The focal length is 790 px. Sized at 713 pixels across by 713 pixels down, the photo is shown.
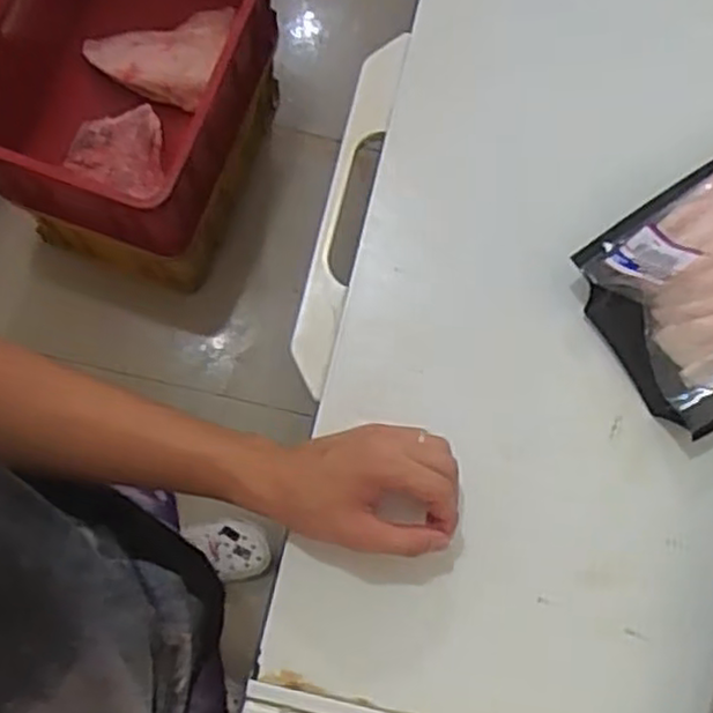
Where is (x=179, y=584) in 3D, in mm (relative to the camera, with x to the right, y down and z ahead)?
(-128, 165, 580)

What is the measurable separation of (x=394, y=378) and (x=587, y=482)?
0.539 ft

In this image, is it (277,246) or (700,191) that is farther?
(277,246)

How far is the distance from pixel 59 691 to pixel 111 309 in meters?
1.348

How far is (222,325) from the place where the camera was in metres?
1.646

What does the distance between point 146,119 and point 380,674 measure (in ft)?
3.567

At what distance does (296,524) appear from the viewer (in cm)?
53.8

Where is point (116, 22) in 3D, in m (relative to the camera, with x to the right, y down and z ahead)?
(-0.437, -0.608, 1.450)

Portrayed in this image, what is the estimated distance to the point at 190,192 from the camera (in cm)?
117.7

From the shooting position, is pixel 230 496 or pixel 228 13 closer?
pixel 230 496

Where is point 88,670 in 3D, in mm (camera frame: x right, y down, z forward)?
(-139, 164, 418)

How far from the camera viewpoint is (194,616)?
593 mm

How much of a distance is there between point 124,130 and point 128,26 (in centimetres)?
22.9

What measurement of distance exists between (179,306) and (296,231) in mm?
297

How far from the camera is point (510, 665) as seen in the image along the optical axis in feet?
1.882

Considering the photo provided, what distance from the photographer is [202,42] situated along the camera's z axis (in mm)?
1398

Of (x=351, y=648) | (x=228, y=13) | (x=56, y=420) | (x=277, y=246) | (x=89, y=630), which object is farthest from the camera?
(x=277, y=246)

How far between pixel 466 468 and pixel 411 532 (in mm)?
81

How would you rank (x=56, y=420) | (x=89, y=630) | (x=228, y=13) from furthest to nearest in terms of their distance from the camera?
(x=228, y=13) → (x=56, y=420) → (x=89, y=630)

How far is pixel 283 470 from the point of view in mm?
547

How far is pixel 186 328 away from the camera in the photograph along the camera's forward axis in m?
1.660

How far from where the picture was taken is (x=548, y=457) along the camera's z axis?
0.592 metres

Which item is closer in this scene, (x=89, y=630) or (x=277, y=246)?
(x=89, y=630)
